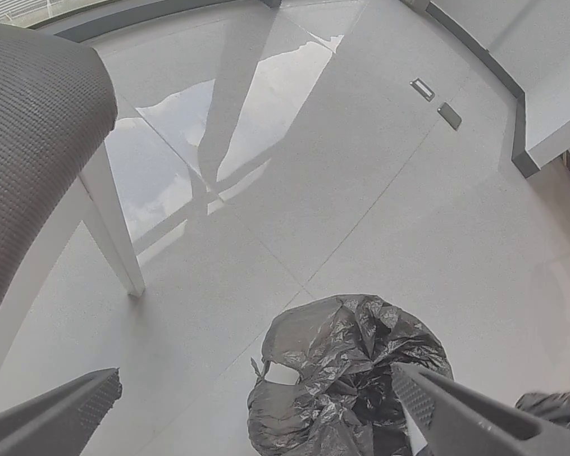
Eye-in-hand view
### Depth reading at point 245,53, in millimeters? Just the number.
825

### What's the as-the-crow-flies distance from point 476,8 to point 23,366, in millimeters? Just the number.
3102

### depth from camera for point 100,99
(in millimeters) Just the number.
101

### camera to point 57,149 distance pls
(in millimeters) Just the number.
87

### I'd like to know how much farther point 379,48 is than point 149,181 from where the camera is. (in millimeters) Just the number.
664

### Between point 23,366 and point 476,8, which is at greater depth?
point 476,8

